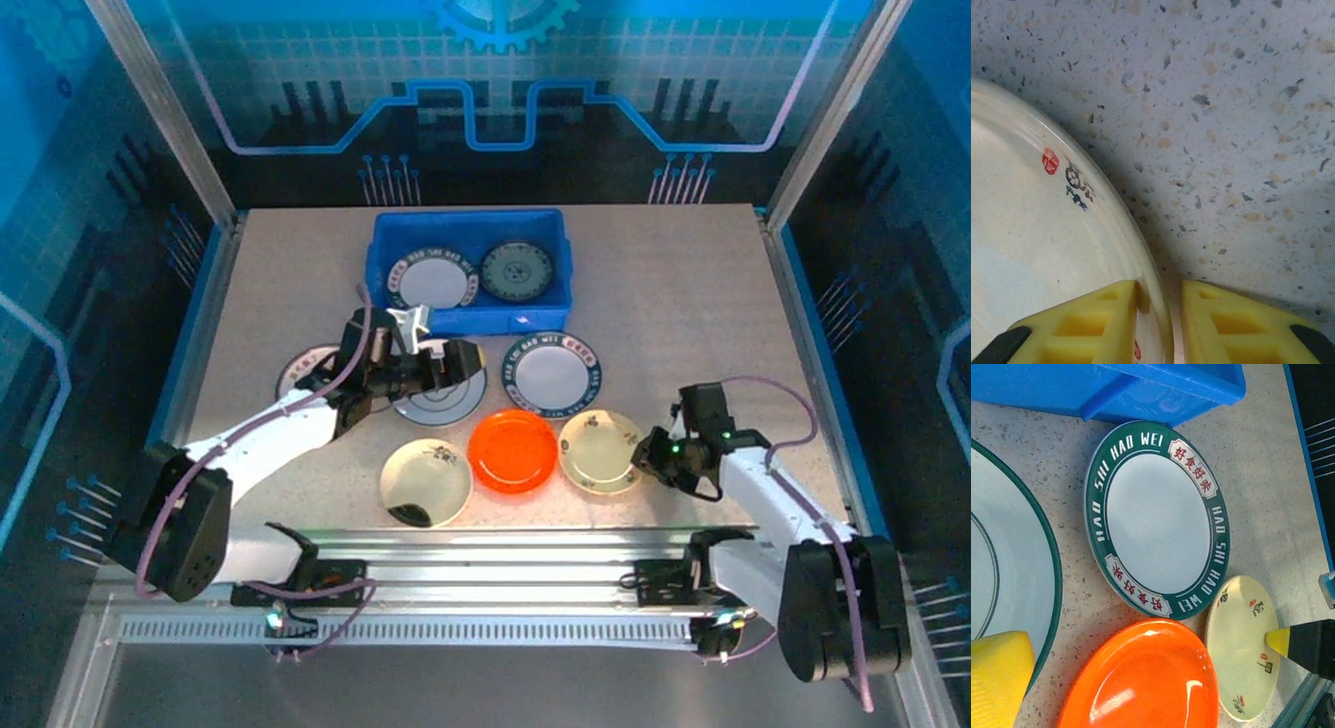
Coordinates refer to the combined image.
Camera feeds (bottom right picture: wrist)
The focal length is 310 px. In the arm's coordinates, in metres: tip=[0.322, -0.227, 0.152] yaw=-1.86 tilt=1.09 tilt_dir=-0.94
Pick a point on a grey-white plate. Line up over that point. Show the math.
Grey-white plate: at (972, 560)
Spot straight below the gripper: (1009, 640)
Offset right in the image ≈ -0.027 m
Offset up in the image ≈ 0.043 m
Image right, in the arm's axes = (cos(yaw), sin(yaw)) = (cos(-1.86), sin(-1.86)) = (-0.285, -0.958)
Image up, in the arm's axes = (-sin(yaw), cos(yaw)) = (0.958, -0.285)
Move = offset right × image right + offset up × image up = -0.027 × (-0.285, -0.958) + 0.043 × (0.958, -0.285) = (0.049, 0.014) m
New position = tip + move = (0.322, -0.227) + (0.049, 0.014) = (0.371, -0.213) m
Distance to move = √(0.049² + 0.014²) = 0.051 m
Lined up to begin with (within 0.02 m)? 0.051 ≥ 0.02, so no
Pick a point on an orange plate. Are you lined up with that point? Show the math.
Orange plate: at (1140, 680)
Spot straight below the gripper: (1009, 640)
Offset right in the image ≈ 0.104 m
Offset up in the image ≈ -0.030 m
Image right, in the arm's axes = (cos(yaw), sin(yaw)) = (cos(-1.86), sin(-1.86)) = (-0.285, -0.958)
Image up, in the arm's axes = (-sin(yaw), cos(yaw)) = (0.958, -0.285)
Move = offset right × image right + offset up × image up = 0.104 × (-0.285, -0.958) + (-0.030) × (0.958, -0.285) = (-0.058, -0.091) m
New position = tip + move = (0.322, -0.227) + (-0.058, -0.091) = (0.264, -0.318) m
Distance to move = √((-0.058)² + (-0.091)²) = 0.108 m
Lined up (within 0.02 m)? 0.108 ≥ 0.02, so no
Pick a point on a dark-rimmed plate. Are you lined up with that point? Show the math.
Dark-rimmed plate: at (1156, 517)
Spot straight below the gripper: (1009, 640)
Offset right in the image ≈ 0.110 m
Offset up in the image ≈ 0.109 m
Image right, in the arm's axes = (cos(yaw), sin(yaw)) = (cos(-1.86), sin(-1.86)) = (-0.285, -0.958)
Image up, in the arm's axes = (-sin(yaw), cos(yaw)) = (0.958, -0.285)
Move = offset right × image right + offset up × image up = 0.110 × (-0.285, -0.958) + 0.109 × (0.958, -0.285) = (0.073, -0.136) m
New position = tip + move = (0.322, -0.227) + (0.073, -0.136) = (0.395, -0.363) m
Distance to move = √(0.073² + (-0.136)²) = 0.154 m
Lined up (within 0.02 m)? 0.154 ≥ 0.02, so no
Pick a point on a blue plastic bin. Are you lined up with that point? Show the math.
Blue plastic bin: at (1124, 377)
Spot straight below the gripper: (1009, 640)
Offset right in the image ≈ 0.013 m
Offset up in the image ≈ 0.152 m
Image right, in the arm's axes = (cos(yaw), sin(yaw)) = (cos(-1.86), sin(-1.86)) = (-0.285, -0.958)
Image up, in the arm's axes = (-sin(yaw), cos(yaw)) = (0.958, -0.285)
Move = offset right × image right + offset up × image up = 0.013 × (-0.285, -0.958) + 0.152 × (0.958, -0.285) = (0.142, -0.056) m
New position = tip + move = (0.322, -0.227) + (0.142, -0.056) = (0.464, -0.283) m
Distance to move = √(0.142² + (-0.056)²) = 0.153 m
Lined up (within 0.02 m)? 0.153 ≥ 0.02, so no
